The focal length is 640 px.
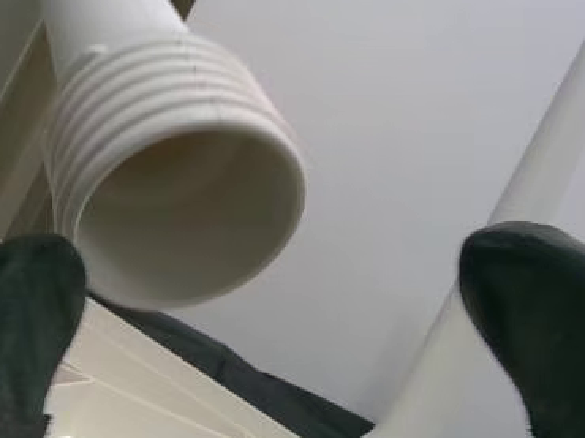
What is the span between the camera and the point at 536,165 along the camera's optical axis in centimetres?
42.8

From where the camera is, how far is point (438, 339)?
16.33 inches

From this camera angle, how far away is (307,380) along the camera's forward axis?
640 mm

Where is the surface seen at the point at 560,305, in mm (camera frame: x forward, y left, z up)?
(84, -33, -11)

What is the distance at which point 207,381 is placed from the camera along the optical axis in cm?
37.5

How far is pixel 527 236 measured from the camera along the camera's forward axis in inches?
3.74

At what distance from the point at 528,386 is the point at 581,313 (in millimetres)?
16

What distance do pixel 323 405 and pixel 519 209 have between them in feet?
0.872

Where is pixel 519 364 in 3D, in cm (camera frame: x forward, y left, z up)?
(9.3, -3.1, -2.0)

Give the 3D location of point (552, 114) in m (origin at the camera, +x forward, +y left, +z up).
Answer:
(0.426, -0.165, 0.067)

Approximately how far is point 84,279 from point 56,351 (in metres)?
0.017

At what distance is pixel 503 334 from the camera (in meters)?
0.097

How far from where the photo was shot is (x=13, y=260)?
3.23 inches

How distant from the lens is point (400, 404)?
0.411 meters

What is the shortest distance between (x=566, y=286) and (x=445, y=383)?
34.0 cm

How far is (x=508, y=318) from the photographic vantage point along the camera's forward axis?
0.310ft
